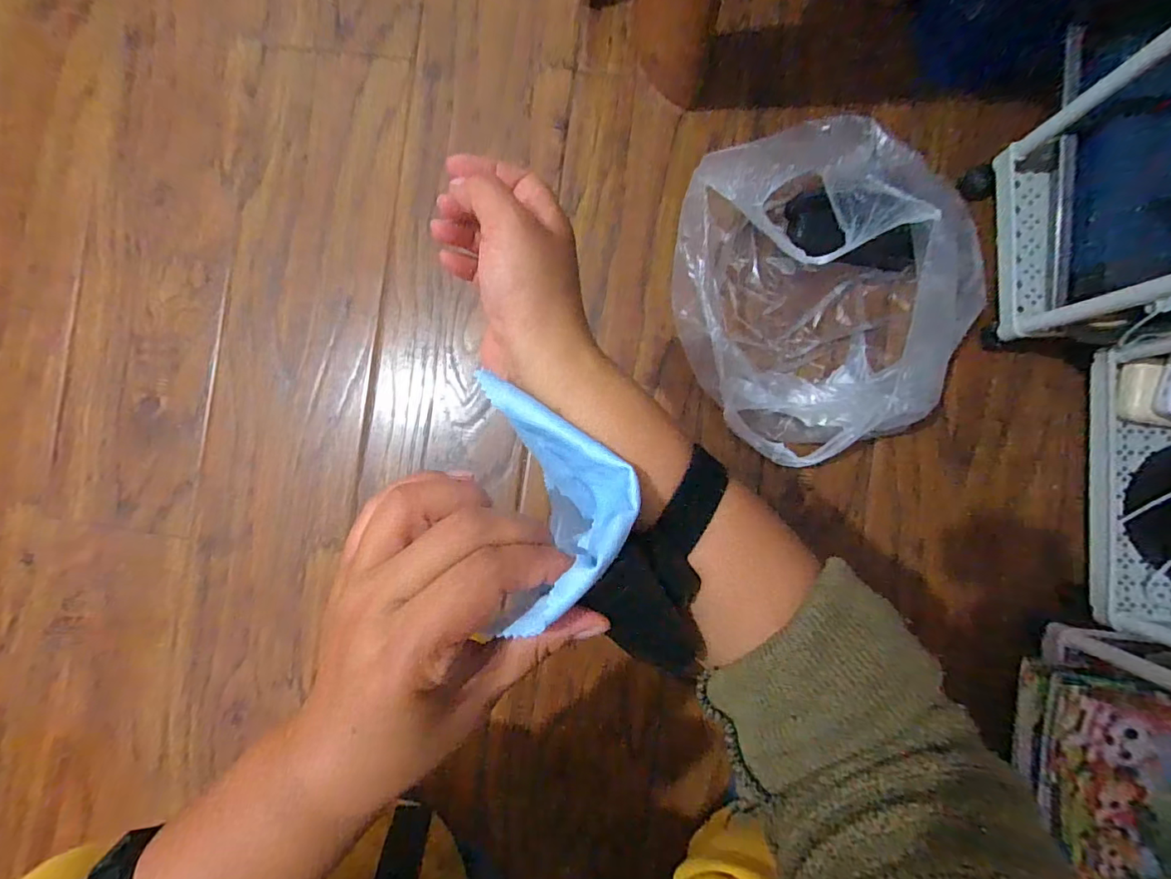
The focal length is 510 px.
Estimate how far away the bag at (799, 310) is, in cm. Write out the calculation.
Edges: (827, 116), (827, 461)
Actual size ≈ 35.1 cm
Apparent size = 461 - 116 = 345 px
Depth = focal length · actual size / apparent size = 510 · 35.1 / 345 = 51.9 cm
